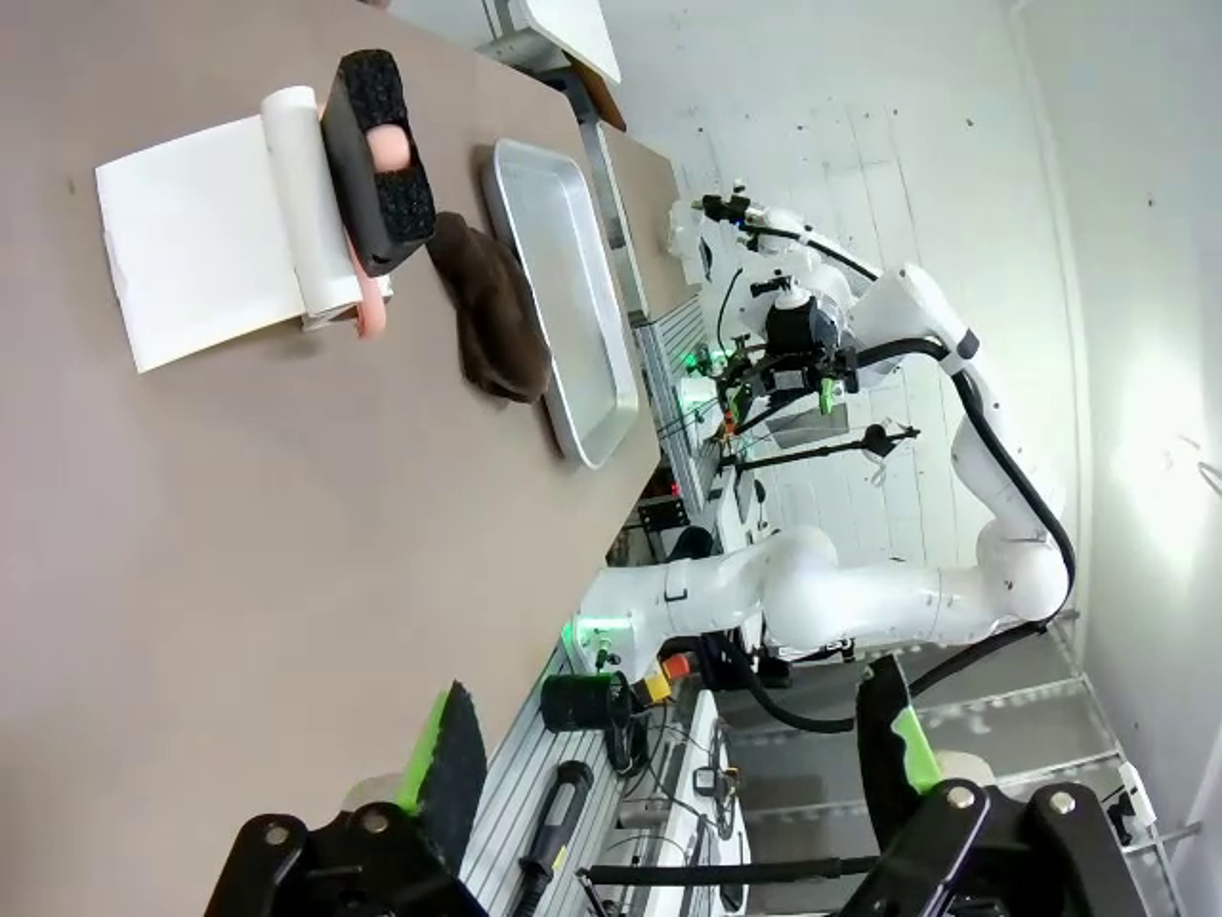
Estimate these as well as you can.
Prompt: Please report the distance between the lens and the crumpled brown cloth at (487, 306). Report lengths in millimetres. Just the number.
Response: 571

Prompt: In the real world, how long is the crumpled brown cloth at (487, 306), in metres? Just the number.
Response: 0.171

